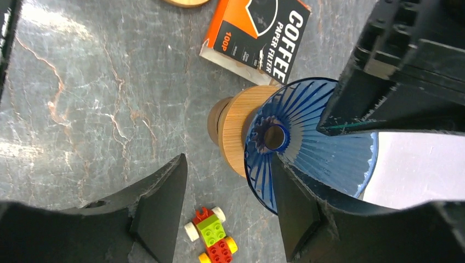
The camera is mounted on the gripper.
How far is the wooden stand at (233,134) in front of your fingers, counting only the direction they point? Roughly 62 mm ahead of the tips.
